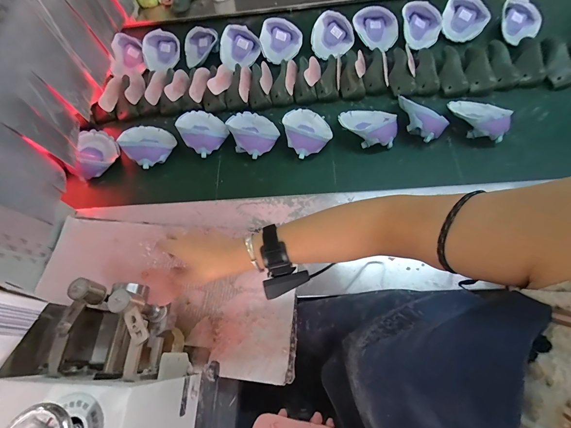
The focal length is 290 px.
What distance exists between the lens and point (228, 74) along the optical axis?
3.145ft

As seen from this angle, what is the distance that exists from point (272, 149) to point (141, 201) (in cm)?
37.0

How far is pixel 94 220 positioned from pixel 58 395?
0.50m

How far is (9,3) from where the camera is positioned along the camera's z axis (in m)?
0.62

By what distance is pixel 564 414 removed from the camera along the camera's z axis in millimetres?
173

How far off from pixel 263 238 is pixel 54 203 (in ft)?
1.95

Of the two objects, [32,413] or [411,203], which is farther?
[411,203]

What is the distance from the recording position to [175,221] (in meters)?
0.71

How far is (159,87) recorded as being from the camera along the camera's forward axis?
945 mm

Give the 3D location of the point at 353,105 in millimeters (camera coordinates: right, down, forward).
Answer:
(206, -331, 884)

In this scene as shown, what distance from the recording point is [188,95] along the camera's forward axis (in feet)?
2.96

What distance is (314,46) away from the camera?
3.202 ft

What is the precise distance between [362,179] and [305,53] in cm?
49.9

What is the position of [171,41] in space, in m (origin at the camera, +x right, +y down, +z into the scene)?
(-0.394, -0.596, 1.002)

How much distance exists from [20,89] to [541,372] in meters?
0.94

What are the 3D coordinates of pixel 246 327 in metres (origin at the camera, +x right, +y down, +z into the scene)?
(-0.077, 0.224, 0.576)

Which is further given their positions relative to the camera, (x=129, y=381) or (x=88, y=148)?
(x=88, y=148)

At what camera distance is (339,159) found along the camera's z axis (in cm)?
78.8

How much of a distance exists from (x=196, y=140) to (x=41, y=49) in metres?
0.40

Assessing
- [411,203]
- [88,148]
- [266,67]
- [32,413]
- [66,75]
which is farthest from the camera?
[266,67]

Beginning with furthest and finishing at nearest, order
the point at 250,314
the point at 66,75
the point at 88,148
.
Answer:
the point at 88,148 → the point at 66,75 → the point at 250,314

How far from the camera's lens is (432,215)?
334mm

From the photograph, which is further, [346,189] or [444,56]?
[444,56]
